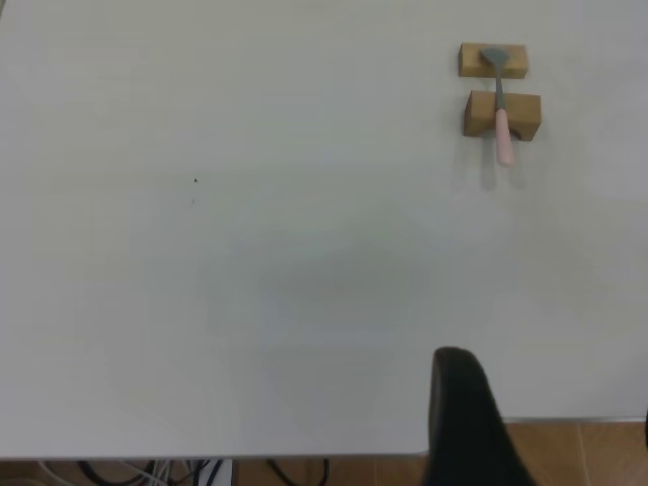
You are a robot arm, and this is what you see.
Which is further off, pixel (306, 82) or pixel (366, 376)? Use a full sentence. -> Of pixel (306, 82) and pixel (366, 376), the more remote from the camera is pixel (306, 82).
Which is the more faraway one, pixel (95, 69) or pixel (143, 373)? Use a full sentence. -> Looking at pixel (95, 69) and pixel (143, 373), the one further back is pixel (95, 69).
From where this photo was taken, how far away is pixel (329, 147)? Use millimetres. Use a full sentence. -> Pixel (329, 147) appears at a camera distance of 574 millimeters.
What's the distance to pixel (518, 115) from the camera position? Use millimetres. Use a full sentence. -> Measured from the camera, pixel (518, 115) is 550 millimeters away.
